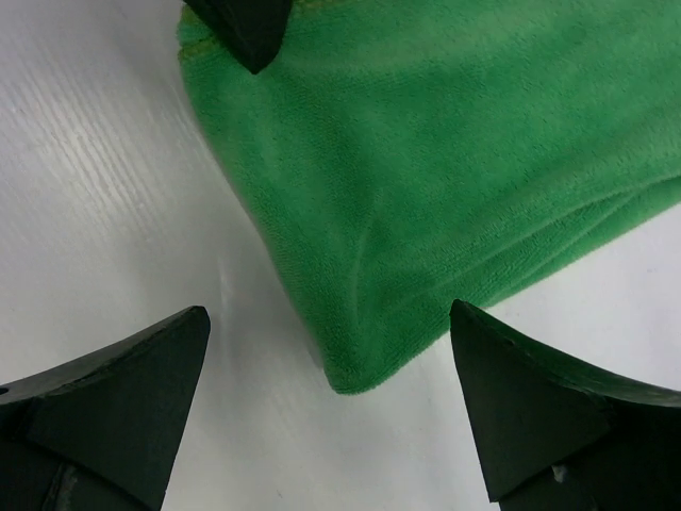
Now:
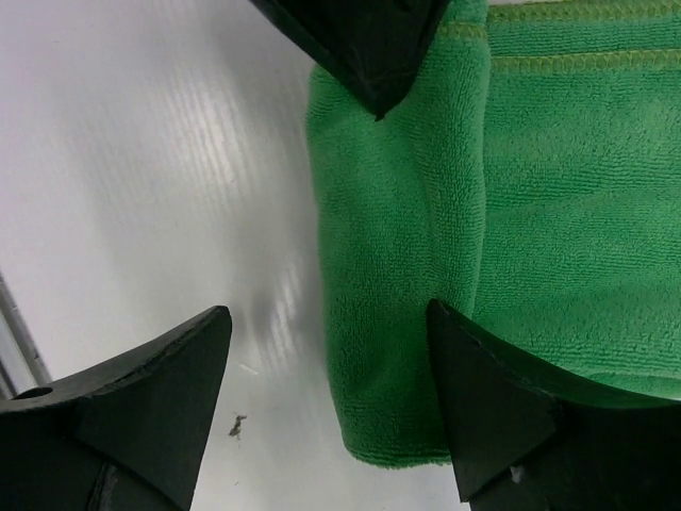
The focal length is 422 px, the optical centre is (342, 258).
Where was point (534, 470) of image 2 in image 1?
on the gripper
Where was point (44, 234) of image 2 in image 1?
out of view
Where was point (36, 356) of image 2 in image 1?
out of view
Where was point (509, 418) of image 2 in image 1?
on the gripper
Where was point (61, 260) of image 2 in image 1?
out of view
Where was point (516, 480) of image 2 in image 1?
on the gripper
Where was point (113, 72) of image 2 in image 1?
out of view
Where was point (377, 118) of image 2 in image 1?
moved
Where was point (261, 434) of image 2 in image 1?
hidden
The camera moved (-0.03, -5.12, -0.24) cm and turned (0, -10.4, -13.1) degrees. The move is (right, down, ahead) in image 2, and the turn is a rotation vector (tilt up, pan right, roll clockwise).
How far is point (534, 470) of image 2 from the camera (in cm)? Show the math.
In image 1: it moves with the camera, so can't triangulate
Depth by eye ≈ 6.7 cm
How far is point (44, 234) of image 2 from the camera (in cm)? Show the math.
In image 1: out of view, so can't triangulate
Depth by eye ≈ 16.6 cm
